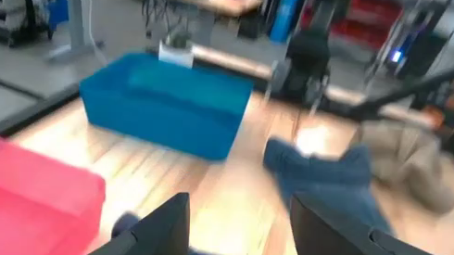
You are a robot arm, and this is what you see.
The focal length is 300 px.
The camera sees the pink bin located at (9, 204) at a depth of 334 millimetres.
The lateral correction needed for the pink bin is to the left.
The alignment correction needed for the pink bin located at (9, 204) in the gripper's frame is 242 millimetres left and 110 millimetres down.
